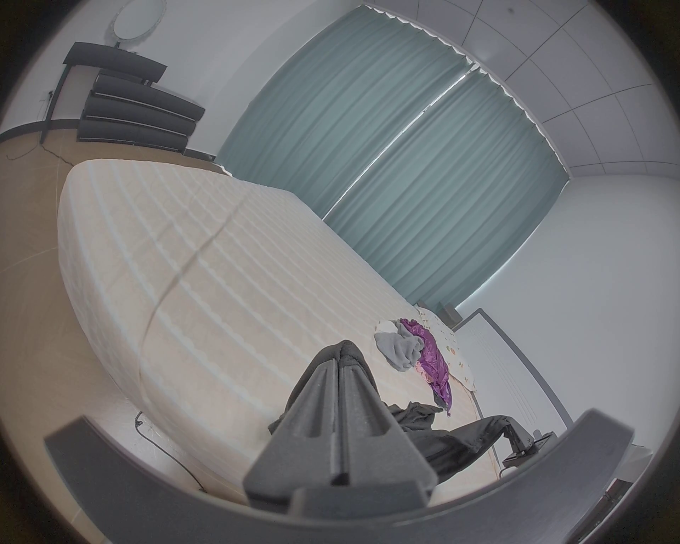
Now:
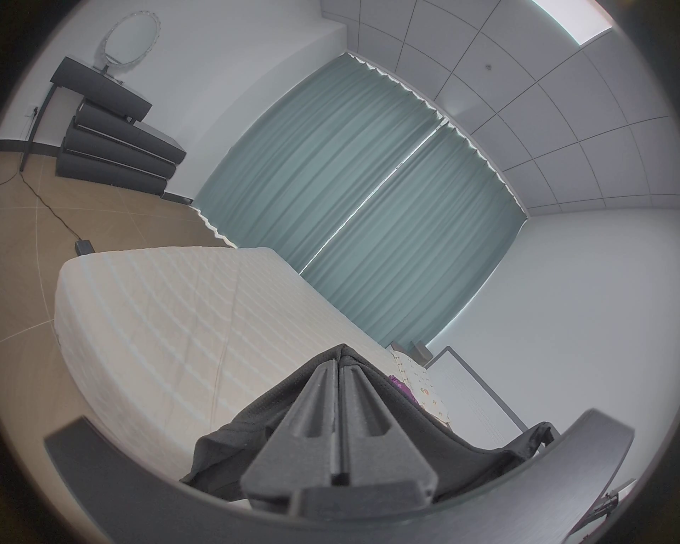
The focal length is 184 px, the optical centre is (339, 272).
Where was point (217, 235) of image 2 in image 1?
hidden
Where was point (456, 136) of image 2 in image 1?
[489, 82]
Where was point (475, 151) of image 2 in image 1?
[511, 99]
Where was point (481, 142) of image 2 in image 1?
[516, 90]
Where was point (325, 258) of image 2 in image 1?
[349, 204]
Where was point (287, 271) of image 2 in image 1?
[305, 210]
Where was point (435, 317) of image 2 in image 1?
[467, 276]
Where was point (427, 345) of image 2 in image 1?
[457, 308]
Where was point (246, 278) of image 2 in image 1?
[255, 202]
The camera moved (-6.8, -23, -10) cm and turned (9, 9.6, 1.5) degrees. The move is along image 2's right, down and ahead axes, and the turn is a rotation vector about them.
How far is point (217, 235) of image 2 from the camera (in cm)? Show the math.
In image 1: hidden, so can't triangulate
Estimated depth ~ 182.2 cm
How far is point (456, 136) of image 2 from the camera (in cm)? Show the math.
In image 1: (489, 82)
Lens distortion: too large to triangulate
Estimated depth ~ 165.1 cm
